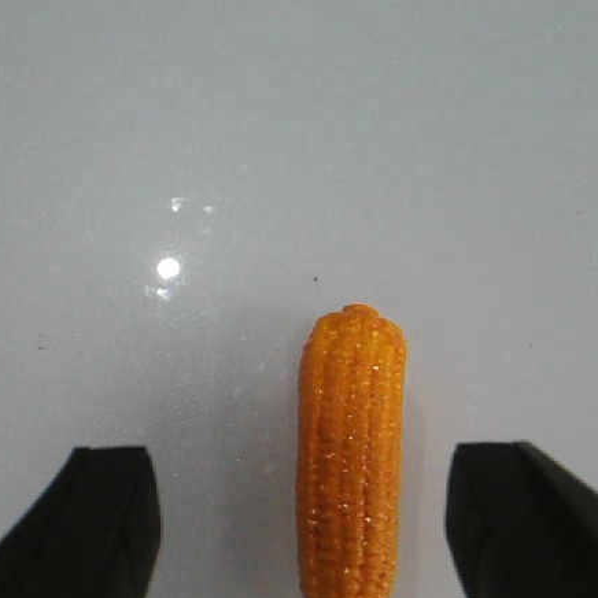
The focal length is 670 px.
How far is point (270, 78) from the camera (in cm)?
41.1
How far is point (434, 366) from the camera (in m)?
0.324
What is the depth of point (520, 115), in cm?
39.3
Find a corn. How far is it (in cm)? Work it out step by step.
Position in the image: (353, 362)
Edges: (296, 477), (399, 481)
Apparent size = √((399 − 296)² + (481 − 477)²) = 103 px
Physical size ≈ 4.1 cm
Distance = focal length × physical size / apparent size = 670 × 4.1 / 103 = 26.7 cm
